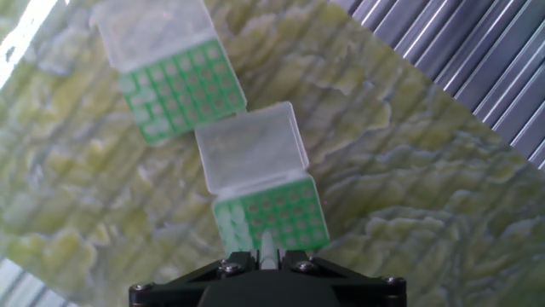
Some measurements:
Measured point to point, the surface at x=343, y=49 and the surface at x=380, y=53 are 0.055m apart.
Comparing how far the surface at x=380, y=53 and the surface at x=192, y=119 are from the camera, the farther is the surface at x=380, y=53.
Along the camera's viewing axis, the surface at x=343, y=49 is 0.567m out.
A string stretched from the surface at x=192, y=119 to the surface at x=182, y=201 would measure 0.190m.
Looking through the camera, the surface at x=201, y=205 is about 0.586m away.
